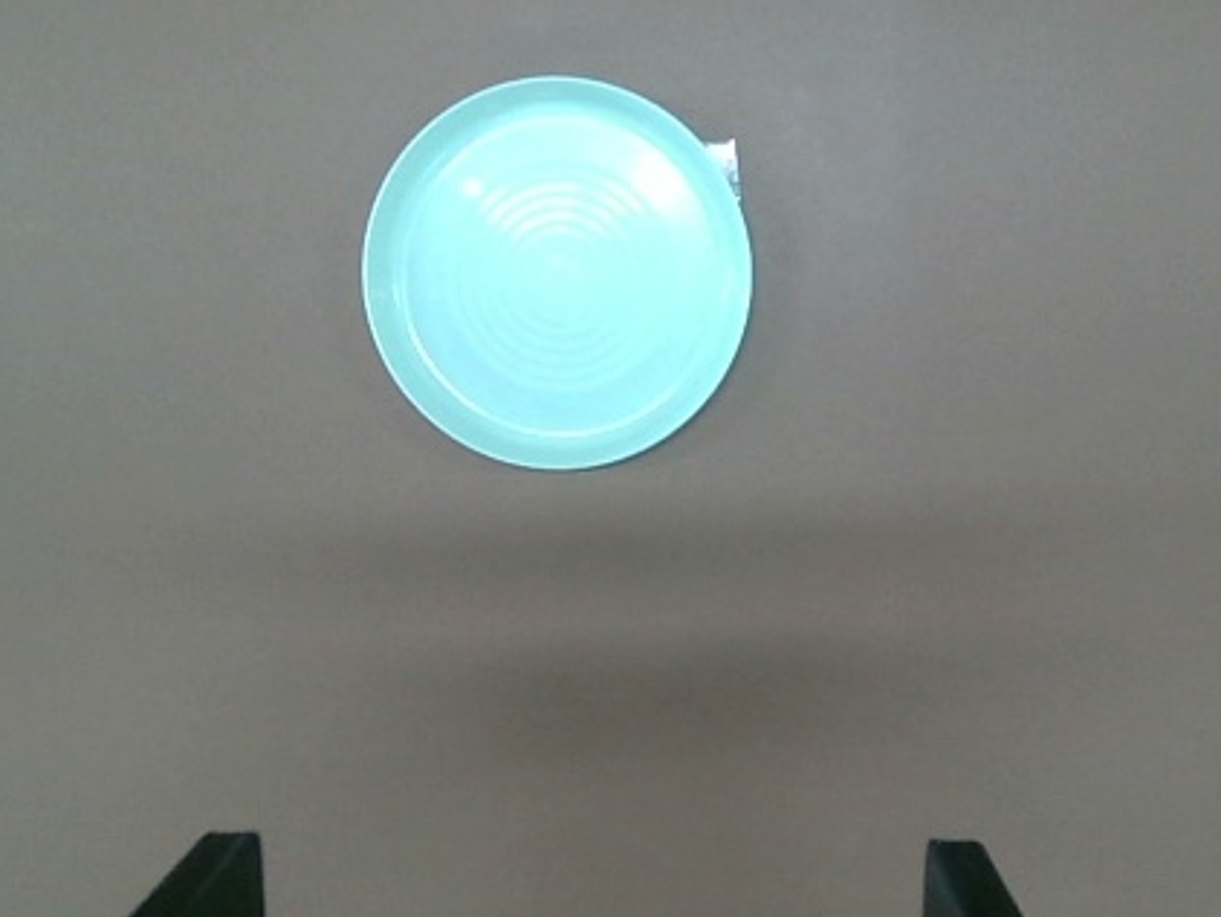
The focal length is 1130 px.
Question: Planning a pinch grasp on the plate @ (554, 241): how wide is it?
Answer: 18.6 centimeters

Question: camera to the plate @ (554, 241) distance pls
Answer: 54.5 centimeters

